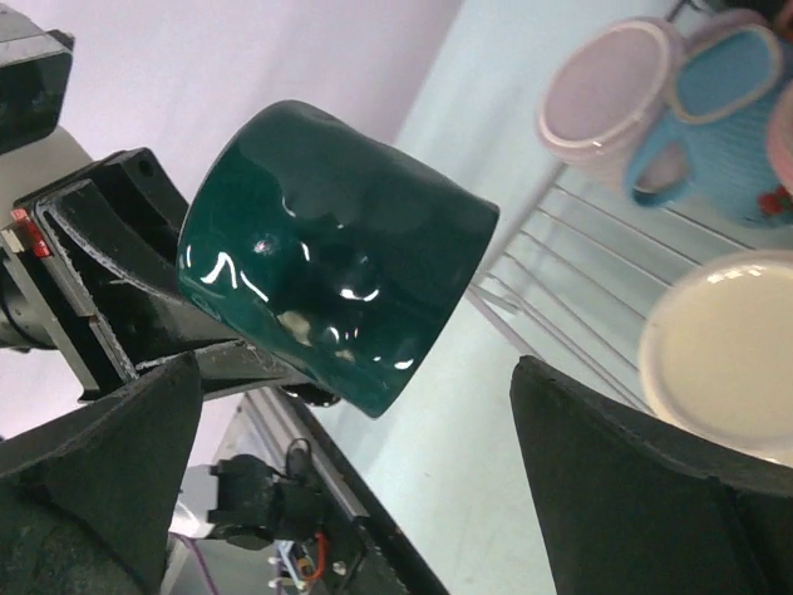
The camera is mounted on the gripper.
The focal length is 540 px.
Interpolating halfway from the dark teal cup toward the blue mug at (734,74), is the new point to the left or right of where you started?
(1) left
(2) right
(2) right
If a scanner moves across this frame left to right, which of the blue mug or the dark teal cup gets scanned earlier?
(1) the dark teal cup
(2) the blue mug
(1) the dark teal cup
Suppose a depth sensor read the dark teal cup as exactly as far away as the blue mug, and the reading for the blue mug was accurate. Was the reading for the dark teal cup too high or too low?
(1) too low
(2) too high
(2) too high
